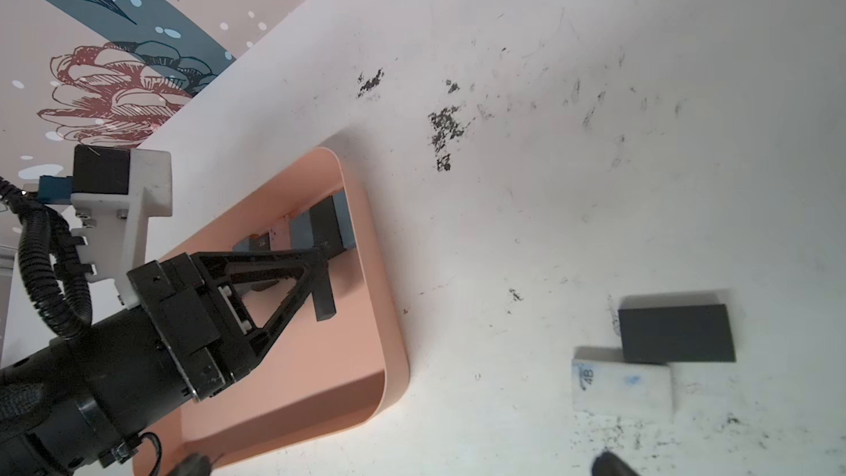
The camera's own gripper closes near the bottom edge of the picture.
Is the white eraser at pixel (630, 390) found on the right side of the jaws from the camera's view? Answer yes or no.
yes
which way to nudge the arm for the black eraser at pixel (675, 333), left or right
right
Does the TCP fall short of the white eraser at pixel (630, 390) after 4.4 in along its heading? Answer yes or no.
no
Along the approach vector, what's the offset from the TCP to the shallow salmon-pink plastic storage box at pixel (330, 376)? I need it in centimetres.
about 16.1 cm
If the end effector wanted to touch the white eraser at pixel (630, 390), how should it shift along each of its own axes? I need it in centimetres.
11.2 cm to the right, 5.3 cm down, 8.1 cm forward
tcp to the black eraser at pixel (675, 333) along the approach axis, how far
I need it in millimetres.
about 89 mm
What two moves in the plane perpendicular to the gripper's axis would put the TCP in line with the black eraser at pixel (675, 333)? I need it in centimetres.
13.2 cm to the right, 2.7 cm down
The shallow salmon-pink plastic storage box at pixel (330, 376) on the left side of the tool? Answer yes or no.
yes
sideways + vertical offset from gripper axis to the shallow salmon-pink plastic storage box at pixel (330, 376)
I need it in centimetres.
5.6 cm to the left, 12.0 cm down
